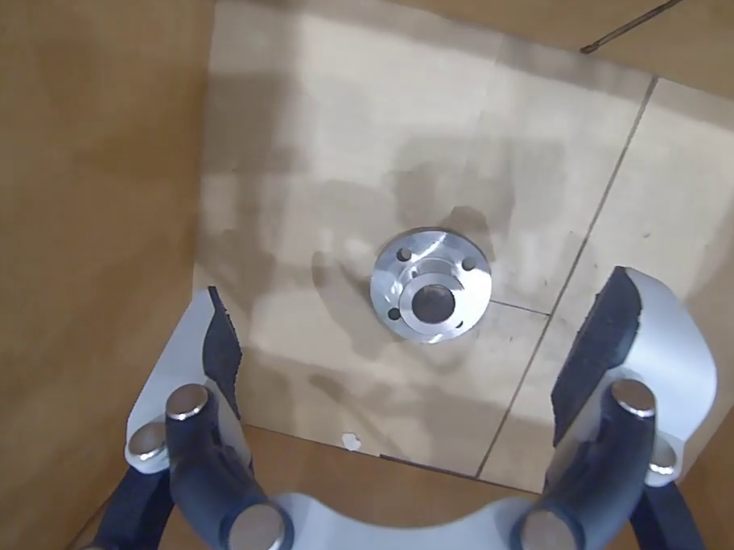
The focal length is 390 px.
Operator: How much jaw opening does the metal flange require in m?
Robot: 0.056 m.
Operator: Which of the cardboard box and the metal flange is at the greater distance from the camera?
Robot: The metal flange.
